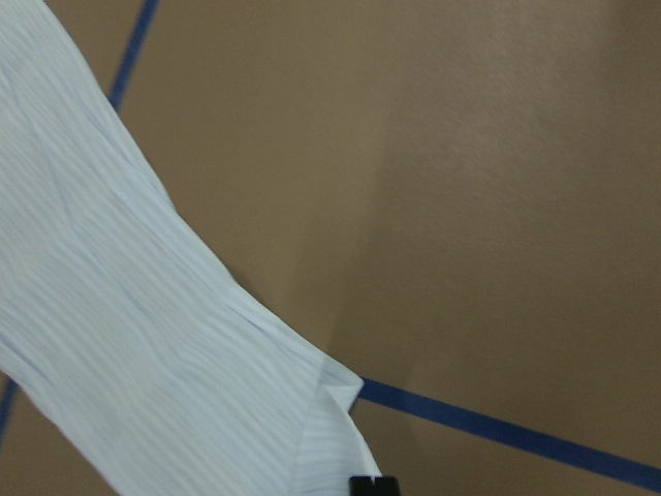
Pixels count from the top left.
> What's the depth of the spot at pixel (474, 103) in this frame?
25.0 centimetres
> distance from camera to the spot at pixel (631, 23)?
24.4 centimetres
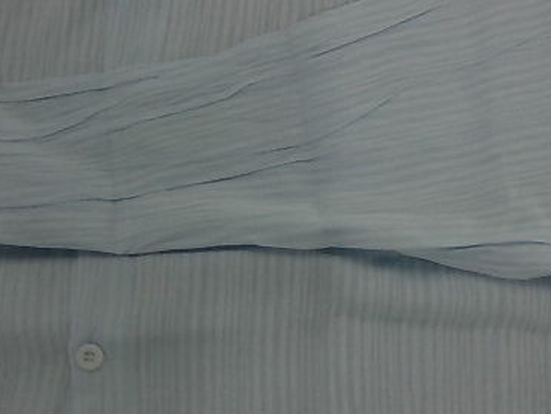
> What's the depth of the spot at pixel (183, 336) in this frame?
32.1 centimetres
> distance from camera to the spot at pixel (414, 27)?
34.6 centimetres
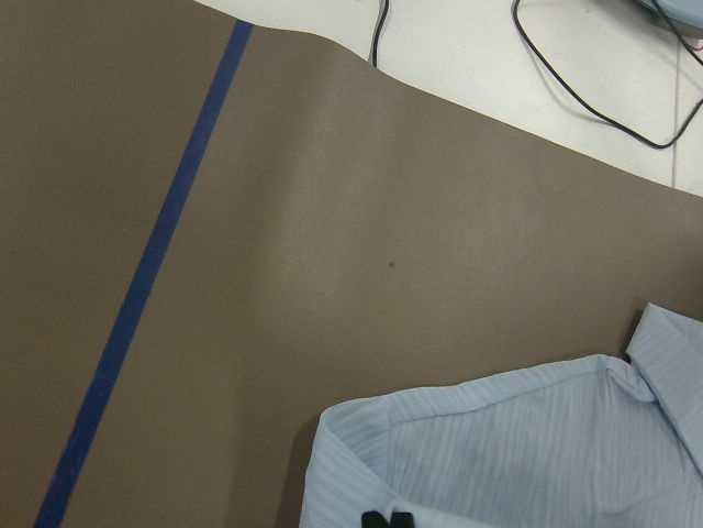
> What's the depth of the spot at pixel (285, 328) in this frame?
25.9 centimetres
> distance from camera to the spot at pixel (660, 171)?
49.9 centimetres
